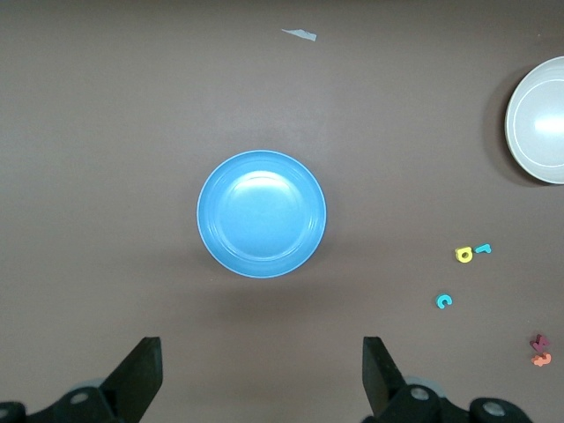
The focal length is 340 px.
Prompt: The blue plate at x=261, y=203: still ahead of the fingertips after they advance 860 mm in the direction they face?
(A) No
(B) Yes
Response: A

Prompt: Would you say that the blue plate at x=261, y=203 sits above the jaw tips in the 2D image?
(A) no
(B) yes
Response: B

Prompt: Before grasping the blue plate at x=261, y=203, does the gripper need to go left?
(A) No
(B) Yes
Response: B

